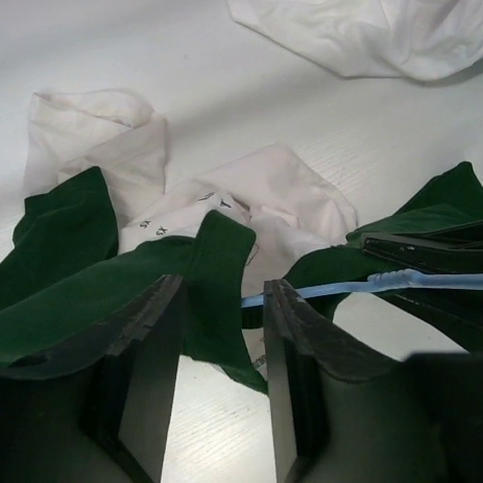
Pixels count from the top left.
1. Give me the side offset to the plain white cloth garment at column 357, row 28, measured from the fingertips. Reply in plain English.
For the fingers to line up with the plain white cloth garment at column 357, row 28, the hand should shift 0.134 m right.
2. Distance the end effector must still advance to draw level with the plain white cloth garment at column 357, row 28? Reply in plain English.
The remaining forward travel before the fingers are even with the plain white cloth garment at column 357, row 28 is 0.379 m.
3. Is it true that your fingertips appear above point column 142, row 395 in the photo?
Yes.
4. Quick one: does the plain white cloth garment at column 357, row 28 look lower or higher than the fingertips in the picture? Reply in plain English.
The plain white cloth garment at column 357, row 28 is higher in the picture.
